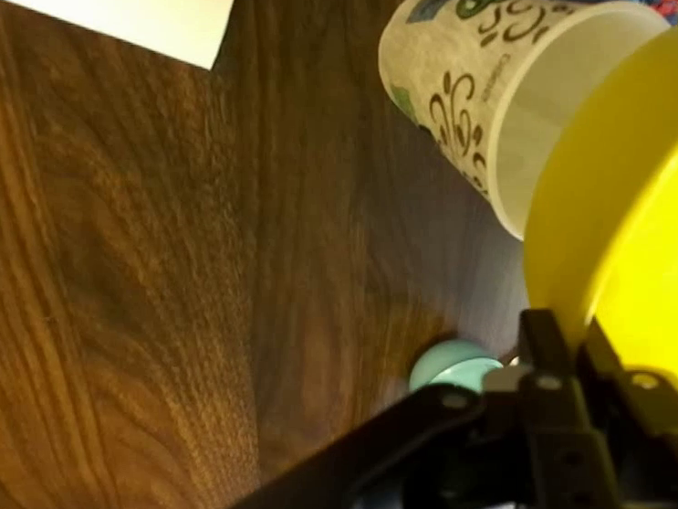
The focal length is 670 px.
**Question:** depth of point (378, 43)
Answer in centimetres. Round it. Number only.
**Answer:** 31

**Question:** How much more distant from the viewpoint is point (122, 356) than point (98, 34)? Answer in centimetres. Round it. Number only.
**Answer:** 7

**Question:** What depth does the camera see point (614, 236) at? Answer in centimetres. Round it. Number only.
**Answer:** 13

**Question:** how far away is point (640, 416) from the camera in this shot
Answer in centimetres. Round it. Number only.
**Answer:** 11

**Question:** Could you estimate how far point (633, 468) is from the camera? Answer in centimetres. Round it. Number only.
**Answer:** 11

